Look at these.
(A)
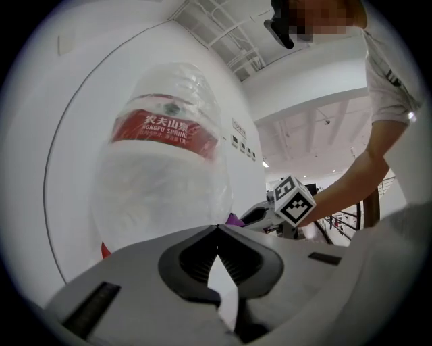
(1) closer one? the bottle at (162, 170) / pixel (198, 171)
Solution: the bottle at (162, 170)
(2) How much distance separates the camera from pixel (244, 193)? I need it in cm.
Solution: about 80.6 cm
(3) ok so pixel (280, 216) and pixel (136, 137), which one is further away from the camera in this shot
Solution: pixel (280, 216)
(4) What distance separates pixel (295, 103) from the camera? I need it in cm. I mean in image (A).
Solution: about 106.6 cm
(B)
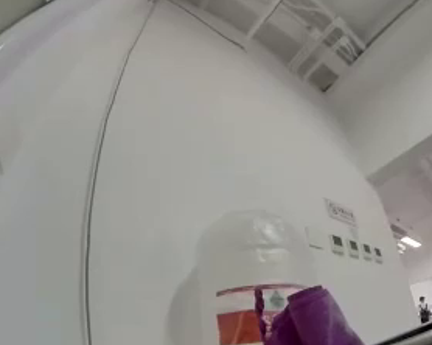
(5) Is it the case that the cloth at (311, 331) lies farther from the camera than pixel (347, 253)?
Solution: no
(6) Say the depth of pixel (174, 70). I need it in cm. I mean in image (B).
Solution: about 116.6 cm
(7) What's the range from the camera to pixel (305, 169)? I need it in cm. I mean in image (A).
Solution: about 439.6 cm
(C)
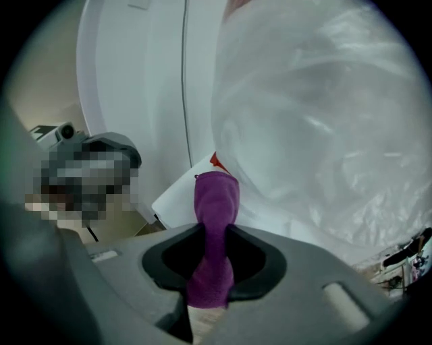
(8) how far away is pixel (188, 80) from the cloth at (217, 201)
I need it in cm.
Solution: about 39.1 cm
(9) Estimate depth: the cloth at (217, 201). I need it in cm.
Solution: about 10.6 cm
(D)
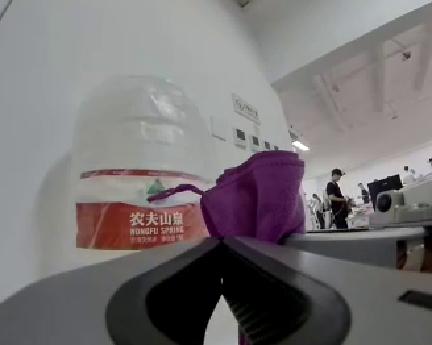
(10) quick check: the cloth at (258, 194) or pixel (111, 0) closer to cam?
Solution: the cloth at (258, 194)
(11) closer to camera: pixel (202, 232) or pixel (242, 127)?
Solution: pixel (202, 232)
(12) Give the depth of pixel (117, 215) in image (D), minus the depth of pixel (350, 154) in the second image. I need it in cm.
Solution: -149.5 cm
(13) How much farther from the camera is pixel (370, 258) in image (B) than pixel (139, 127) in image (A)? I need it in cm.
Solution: 88.5 cm
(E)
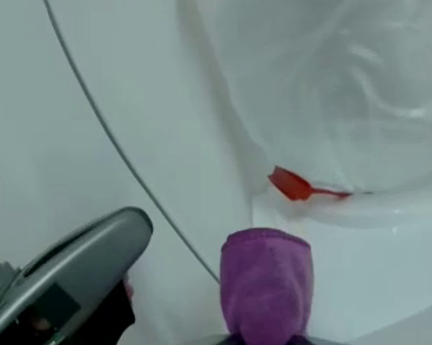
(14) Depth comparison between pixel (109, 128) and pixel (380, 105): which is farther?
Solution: pixel (109, 128)
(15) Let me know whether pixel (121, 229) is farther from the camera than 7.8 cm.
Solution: yes
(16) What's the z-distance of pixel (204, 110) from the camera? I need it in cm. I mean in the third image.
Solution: about 30.7 cm
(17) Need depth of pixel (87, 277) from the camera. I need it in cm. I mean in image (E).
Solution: about 9.2 cm
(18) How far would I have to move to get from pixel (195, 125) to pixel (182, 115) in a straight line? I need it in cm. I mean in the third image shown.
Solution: about 7.2 cm
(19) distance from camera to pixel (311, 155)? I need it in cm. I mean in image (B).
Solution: about 132.2 cm
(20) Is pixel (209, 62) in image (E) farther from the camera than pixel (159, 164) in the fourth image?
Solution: yes
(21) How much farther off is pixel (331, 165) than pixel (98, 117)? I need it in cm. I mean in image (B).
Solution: about 62.4 cm
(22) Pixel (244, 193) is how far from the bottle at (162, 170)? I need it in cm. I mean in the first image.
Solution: about 77.0 cm
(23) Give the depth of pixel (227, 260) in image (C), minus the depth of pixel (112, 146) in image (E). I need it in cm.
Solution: -27.2 cm
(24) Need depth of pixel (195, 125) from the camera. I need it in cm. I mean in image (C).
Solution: about 34.9 cm
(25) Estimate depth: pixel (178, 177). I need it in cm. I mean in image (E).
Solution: about 36.6 cm
